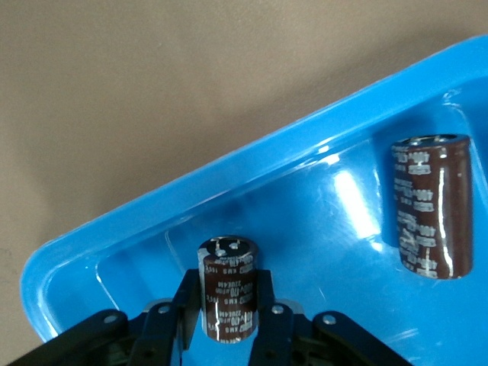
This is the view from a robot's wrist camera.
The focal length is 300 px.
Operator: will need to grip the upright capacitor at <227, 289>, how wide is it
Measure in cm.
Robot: 2.6 centimeters
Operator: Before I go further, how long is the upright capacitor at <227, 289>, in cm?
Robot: Approximately 5.1 centimeters.
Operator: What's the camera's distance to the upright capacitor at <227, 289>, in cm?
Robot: 13.5 centimeters or so.
